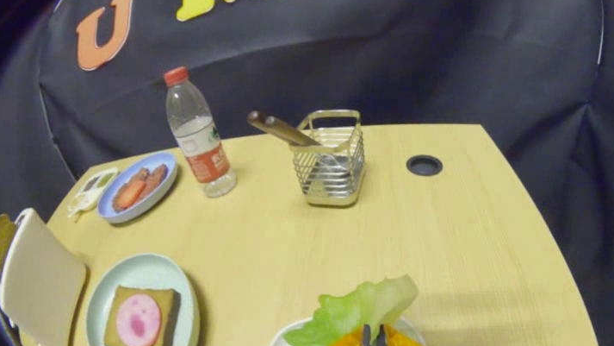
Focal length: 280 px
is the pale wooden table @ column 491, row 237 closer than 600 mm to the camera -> Yes
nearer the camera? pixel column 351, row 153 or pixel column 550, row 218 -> Pixel column 351, row 153
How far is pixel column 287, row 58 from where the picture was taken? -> 609 mm
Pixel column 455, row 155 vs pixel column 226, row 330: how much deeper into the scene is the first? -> 177 mm
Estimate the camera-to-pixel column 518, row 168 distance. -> 625 mm
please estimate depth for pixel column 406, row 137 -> 489 mm
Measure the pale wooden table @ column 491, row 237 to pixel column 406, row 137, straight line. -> 286 mm
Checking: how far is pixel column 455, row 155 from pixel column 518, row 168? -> 416 mm
